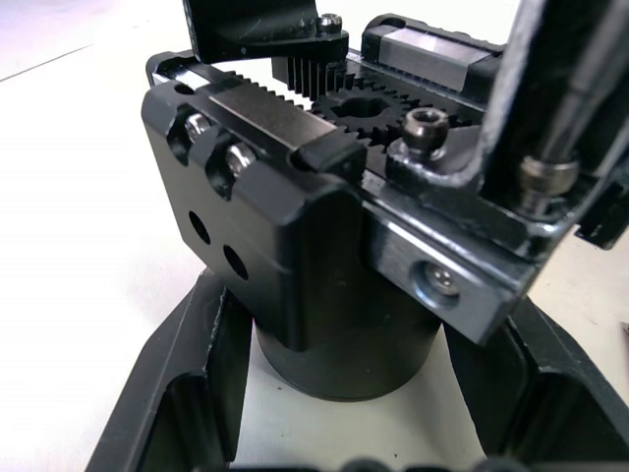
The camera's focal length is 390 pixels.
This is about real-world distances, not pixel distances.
est. distance the point at (106, 364) to the point at (243, 349): 1.7 in.
the point at (106, 364) depth from viewpoint: 3.6 in.
the point at (348, 90) to the point at (90, 420) straight line: 3.5 in.
the point at (90, 420) z-depth: 3.3 in.
the point at (243, 349) depth value: 2.9 in.
distance camera to the point at (209, 352): 2.4 in.
camera depth of the point at (317, 20): 2.9 in.
